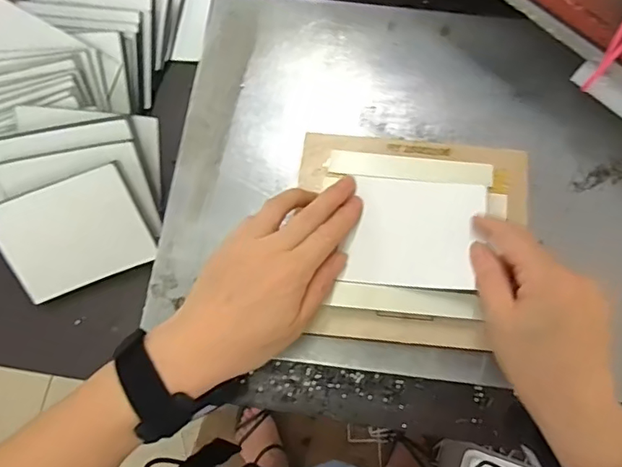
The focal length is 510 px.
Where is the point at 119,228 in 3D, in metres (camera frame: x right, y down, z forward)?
(-0.152, -0.004, 0.418)

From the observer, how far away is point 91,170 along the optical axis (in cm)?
40.4

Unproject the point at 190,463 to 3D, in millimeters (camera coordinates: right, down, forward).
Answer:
(-117, 224, 507)

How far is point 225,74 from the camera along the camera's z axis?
45.2 cm

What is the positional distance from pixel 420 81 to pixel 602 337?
0.845 ft

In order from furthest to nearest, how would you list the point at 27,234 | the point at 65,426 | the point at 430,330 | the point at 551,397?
the point at 27,234 > the point at 430,330 > the point at 65,426 > the point at 551,397

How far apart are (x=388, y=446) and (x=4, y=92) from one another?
109.9 cm

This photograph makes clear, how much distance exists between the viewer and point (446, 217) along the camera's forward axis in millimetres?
380

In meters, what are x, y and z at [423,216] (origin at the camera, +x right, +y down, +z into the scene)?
(0.085, -0.013, 0.383)

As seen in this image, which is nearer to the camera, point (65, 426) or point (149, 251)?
point (65, 426)

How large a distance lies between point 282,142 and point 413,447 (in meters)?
0.986

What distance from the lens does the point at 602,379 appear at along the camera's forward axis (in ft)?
0.932

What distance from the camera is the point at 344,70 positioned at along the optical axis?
1.488ft

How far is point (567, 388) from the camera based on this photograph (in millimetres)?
274

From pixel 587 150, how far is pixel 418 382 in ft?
0.771

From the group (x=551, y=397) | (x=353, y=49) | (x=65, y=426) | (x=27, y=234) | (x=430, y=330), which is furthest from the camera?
(x=353, y=49)

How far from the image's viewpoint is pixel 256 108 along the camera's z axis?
0.446 m

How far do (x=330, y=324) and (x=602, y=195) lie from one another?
24.6 centimetres

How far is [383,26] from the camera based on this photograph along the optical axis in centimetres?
46.1

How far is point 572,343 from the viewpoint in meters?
0.279

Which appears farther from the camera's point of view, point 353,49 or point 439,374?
point 353,49

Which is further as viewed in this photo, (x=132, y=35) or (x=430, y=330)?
(x=132, y=35)

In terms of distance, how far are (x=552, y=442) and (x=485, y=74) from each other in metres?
0.299
